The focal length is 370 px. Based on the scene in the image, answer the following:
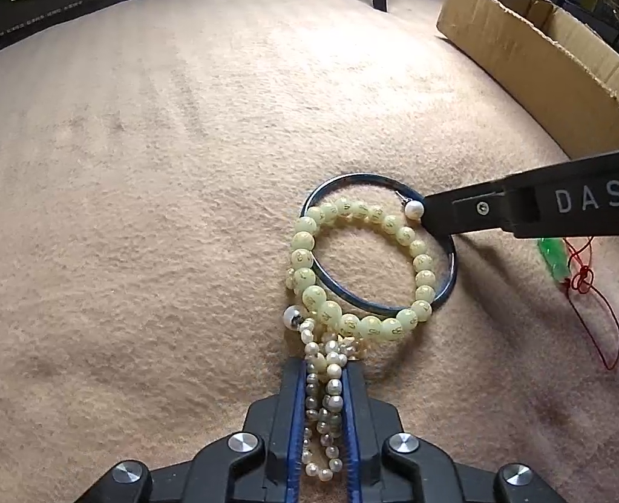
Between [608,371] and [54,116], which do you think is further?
[54,116]

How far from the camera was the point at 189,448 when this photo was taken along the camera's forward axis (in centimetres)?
10.1

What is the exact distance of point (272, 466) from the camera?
0.070 meters

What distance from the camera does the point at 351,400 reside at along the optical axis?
0.096m

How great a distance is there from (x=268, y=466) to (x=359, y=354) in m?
0.059

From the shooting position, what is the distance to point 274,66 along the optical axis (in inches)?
8.52

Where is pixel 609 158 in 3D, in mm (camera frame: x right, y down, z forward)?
(83, -28, 77)

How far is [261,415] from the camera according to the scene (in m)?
0.090

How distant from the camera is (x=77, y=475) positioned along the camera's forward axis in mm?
89

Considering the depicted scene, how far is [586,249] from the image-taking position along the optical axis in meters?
0.166

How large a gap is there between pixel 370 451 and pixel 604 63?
1.378 feet

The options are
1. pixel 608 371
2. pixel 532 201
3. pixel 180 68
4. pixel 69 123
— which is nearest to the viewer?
pixel 532 201

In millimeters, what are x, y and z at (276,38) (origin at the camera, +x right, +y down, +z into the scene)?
(-25, -156, 241)

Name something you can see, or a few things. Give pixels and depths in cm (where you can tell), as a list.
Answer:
- small white pearl strand (326, 408)
- red cord (582, 278)
- tan blanket (77, 257): 13.1 cm
- pale green bead bracelet (361, 269)
- single pearl earring (414, 209): 15.7 cm
- blue metal bangle (451, 278)

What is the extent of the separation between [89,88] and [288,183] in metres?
0.157

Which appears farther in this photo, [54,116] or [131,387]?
[54,116]

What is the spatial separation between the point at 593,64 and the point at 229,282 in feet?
1.349

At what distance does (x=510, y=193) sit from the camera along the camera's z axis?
0.368 ft
